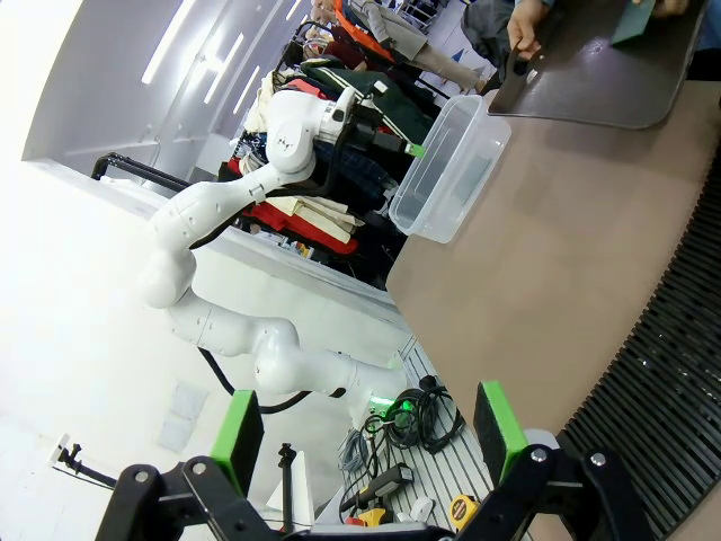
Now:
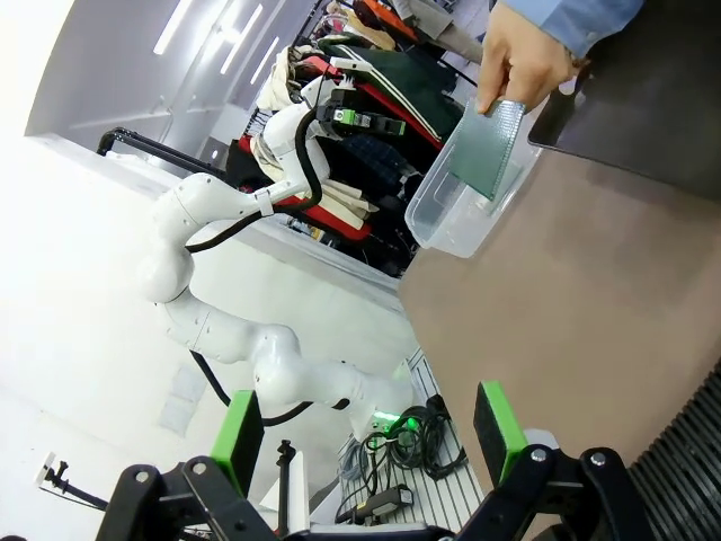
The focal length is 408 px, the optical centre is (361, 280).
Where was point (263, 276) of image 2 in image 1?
[256, 291]
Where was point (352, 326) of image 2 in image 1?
[344, 336]
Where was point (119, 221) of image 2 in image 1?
[116, 242]
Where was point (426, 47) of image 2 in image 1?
[403, 68]
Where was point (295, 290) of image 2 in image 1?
[288, 303]
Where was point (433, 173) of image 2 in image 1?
[413, 169]
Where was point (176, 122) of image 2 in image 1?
[163, 151]
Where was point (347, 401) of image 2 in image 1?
[344, 390]
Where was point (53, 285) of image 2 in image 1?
[51, 307]
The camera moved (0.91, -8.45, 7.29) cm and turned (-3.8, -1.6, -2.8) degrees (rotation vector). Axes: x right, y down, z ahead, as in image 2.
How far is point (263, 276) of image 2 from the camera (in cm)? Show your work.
Same point in image 1: (256, 291)
Lens distortion: small
Corrected for the turn = (256, 291) rotated by (3.8, 1.6, 2.8) degrees = (268, 259)
Disparity in y = 259 − 276 = -17 px
Pixels from centre = 259 − 280 = -21 px
Depth = (focal length × move down − pixels from centre × move ahead) ÷ disparity = (408 × (-8.45) − (-21) × 7.29) ÷ (-17) = (-3447.6 − (-153.09)) ÷ (-17) = -3294.51 ÷ (-17) = 193.8 cm
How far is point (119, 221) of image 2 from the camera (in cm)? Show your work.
Same point in image 1: (116, 242)
Lens distortion: too large to triangulate
Depth by eye ≈ 172.6 cm
